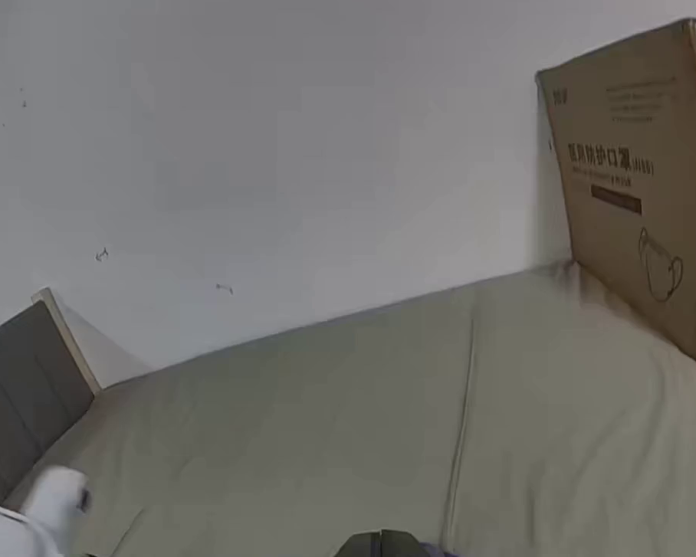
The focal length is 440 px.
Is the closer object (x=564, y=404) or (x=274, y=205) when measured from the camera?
(x=564, y=404)

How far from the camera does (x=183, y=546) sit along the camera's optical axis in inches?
19.23

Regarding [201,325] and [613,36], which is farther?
[201,325]

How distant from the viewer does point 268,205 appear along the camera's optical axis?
3.619 ft

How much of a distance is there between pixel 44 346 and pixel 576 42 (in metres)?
1.683

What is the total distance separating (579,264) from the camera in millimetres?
1019

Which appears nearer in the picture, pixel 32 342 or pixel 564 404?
pixel 564 404

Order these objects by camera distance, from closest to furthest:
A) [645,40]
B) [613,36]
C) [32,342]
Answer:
[645,40], [613,36], [32,342]

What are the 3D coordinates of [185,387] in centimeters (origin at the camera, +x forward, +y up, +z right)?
(103.4, -26.3, -41.8)

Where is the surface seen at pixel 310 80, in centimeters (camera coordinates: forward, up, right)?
(100.3, 48.6, -9.5)

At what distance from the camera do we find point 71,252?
1173mm

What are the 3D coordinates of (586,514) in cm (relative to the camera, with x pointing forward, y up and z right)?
(35.6, -23.5, 24.7)

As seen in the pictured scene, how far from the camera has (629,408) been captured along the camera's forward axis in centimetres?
48.0

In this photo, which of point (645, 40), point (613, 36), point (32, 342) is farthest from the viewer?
point (32, 342)

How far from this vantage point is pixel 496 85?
38.25 inches

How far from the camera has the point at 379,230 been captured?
1102mm

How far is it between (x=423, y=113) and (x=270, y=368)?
70.3cm

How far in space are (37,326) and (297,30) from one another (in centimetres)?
109.3

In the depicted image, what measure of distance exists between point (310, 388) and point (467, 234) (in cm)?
57.0

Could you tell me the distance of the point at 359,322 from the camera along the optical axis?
3.513 ft

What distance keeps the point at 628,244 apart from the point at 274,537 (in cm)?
78.8

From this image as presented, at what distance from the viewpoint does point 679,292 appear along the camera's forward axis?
56.0 cm

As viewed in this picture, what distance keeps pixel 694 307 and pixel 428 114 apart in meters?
0.728
